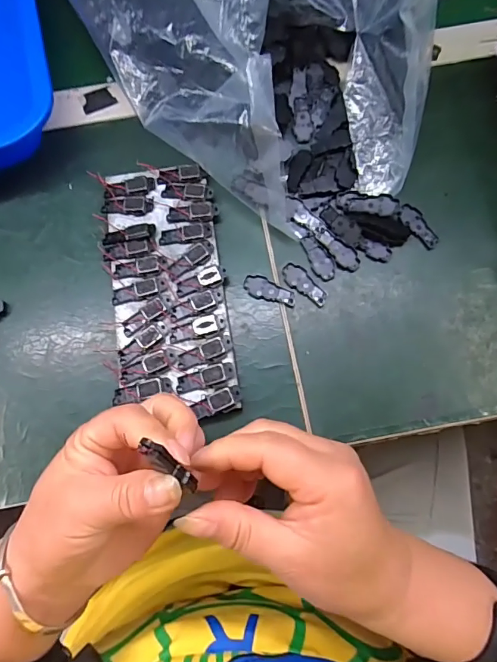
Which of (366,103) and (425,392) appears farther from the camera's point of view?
(366,103)

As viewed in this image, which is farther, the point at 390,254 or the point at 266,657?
the point at 390,254

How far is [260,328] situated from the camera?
1.013ft

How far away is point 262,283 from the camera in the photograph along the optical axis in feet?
1.047

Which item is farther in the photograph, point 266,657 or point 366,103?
point 366,103

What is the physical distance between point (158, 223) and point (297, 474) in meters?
0.218

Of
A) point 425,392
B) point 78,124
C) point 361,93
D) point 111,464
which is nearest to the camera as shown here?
point 111,464

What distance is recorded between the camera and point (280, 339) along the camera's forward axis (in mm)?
306

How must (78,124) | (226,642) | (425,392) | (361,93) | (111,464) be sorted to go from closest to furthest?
1. (111,464)
2. (226,642)
3. (425,392)
4. (361,93)
5. (78,124)

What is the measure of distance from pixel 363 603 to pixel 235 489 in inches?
3.17

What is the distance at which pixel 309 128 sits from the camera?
14.11 inches

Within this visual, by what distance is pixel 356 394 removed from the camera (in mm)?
295

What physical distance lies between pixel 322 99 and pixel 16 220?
0.267 meters

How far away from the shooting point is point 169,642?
262 mm

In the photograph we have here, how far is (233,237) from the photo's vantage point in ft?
1.088

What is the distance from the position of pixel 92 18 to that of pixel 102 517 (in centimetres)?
35.9

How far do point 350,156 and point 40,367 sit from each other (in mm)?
280

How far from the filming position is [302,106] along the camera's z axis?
0.361 m

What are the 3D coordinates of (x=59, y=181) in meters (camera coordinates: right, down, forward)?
(-0.154, -0.122, 0.353)

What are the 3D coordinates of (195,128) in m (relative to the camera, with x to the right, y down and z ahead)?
(-0.043, -0.165, 0.351)

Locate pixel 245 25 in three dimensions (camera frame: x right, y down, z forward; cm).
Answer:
(-0.2, -18.4, 26.1)

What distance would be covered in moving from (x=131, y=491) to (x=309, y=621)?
0.163 m

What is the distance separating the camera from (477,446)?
98.7cm
